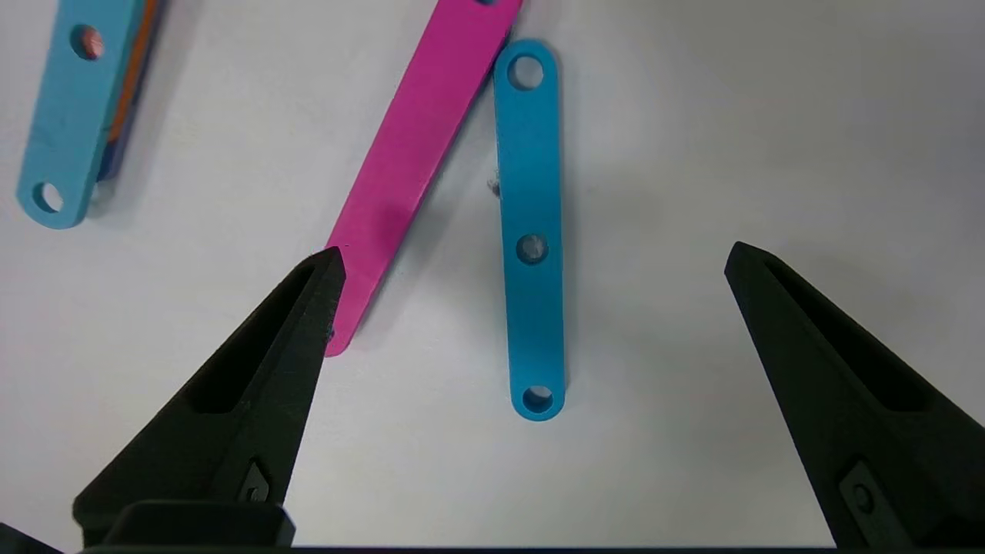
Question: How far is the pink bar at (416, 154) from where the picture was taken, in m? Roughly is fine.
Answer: Close to 0.14 metres.

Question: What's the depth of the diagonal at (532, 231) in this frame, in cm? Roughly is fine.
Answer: About 15 centimetres from the camera.

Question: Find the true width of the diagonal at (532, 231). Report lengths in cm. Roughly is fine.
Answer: It's about 2 centimetres across.

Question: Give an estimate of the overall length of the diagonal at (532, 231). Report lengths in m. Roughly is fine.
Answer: I make the diagonal at (532, 231) about 0.12 metres.

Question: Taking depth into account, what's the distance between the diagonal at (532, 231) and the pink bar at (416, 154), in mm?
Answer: Roughly 40 millimetres.

